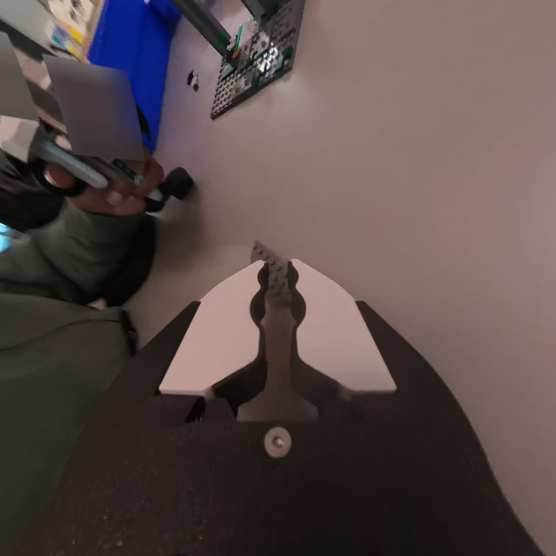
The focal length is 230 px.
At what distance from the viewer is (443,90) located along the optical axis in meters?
0.122

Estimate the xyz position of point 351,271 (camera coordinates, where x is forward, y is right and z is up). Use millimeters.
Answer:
(140, 44, 4)

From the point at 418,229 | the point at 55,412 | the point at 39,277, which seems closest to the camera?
the point at 418,229

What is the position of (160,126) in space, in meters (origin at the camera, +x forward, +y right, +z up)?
(0.424, -0.214, 0.276)

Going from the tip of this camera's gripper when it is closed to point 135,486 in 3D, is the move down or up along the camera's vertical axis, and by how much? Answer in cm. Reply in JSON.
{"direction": "down", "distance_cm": 4.7}

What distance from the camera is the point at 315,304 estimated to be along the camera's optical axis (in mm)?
94

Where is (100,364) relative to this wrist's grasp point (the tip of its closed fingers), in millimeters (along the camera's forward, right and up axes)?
(133, -211, -111)

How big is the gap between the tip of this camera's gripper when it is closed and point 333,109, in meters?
0.122

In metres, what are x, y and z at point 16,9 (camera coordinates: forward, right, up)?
(3.202, -3.587, 3.683)

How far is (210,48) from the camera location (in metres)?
0.330

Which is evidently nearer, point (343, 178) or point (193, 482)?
point (193, 482)

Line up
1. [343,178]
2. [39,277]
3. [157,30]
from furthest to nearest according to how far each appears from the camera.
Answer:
[157,30], [39,277], [343,178]

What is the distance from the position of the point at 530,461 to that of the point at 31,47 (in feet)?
16.567

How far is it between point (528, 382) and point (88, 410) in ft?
1.128

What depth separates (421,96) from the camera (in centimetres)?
12.9

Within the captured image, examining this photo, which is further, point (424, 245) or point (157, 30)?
point (157, 30)

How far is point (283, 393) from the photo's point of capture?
15.7 cm

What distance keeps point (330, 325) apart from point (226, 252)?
0.163m

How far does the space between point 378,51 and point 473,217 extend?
131 millimetres

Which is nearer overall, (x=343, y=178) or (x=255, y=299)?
(x=255, y=299)

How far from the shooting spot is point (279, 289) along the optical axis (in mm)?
171

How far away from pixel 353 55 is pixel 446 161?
0.114 meters

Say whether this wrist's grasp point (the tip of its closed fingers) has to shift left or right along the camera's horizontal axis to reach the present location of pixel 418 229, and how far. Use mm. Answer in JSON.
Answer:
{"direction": "right", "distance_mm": 72}

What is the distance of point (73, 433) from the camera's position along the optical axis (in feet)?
0.738

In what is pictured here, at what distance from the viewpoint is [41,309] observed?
310 millimetres

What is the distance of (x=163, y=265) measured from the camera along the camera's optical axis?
1.035 ft
